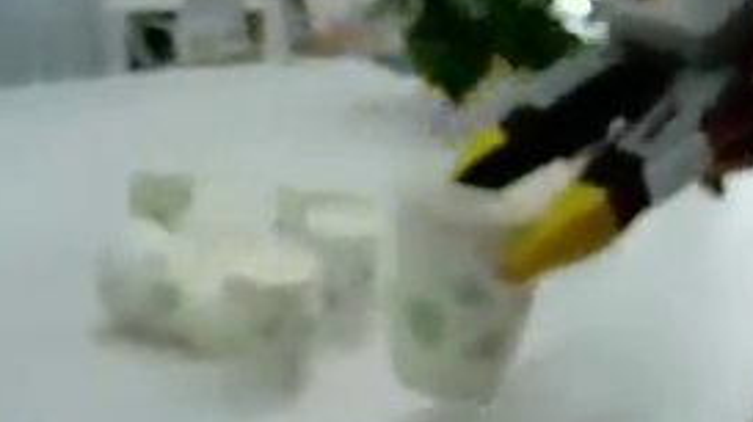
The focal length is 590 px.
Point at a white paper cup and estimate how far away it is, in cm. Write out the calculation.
Location: (456, 318)
Opposite edges: (387, 285), (532, 302)
Apparent size = √((532 − 387)² + (302 − 285)²) = 146 px
Real size ≈ 6.1 cm
Depth = focal length × real size ÷ apparent size = 590 × 6.1 ÷ 146 = 24.7 cm
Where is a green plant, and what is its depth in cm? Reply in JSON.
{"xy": [475, 20], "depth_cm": 78.8}
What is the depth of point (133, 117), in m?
0.856
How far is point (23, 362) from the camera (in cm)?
32.3
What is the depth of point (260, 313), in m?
0.303
